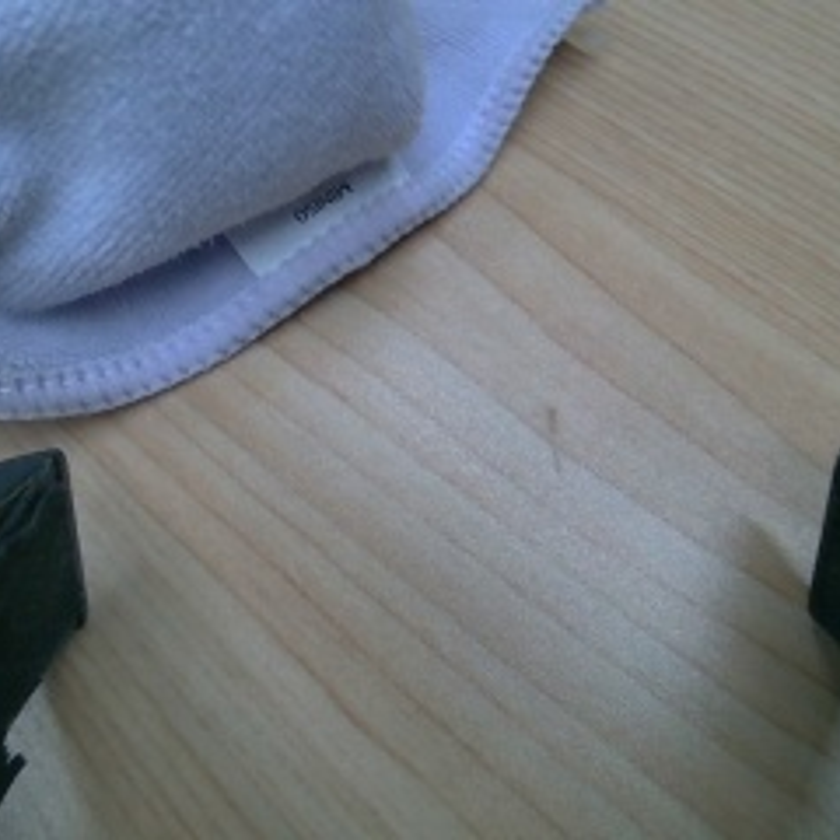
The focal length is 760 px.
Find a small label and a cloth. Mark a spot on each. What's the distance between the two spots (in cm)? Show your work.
Small label: at (281, 232), depth ≈ 12.3 cm
Cloth: at (117, 173), depth ≈ 9.9 cm
Offset across the image ≈ 1.8 cm
Depth offset = 12.3 − 9.9 = 2.4 cm
Straight-line distance = √(offset across the image² + depth offset²) = √(1.8² + 2.4²) = 3.0 cm
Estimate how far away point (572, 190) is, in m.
0.132
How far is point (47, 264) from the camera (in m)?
0.102
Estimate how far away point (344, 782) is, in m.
0.093
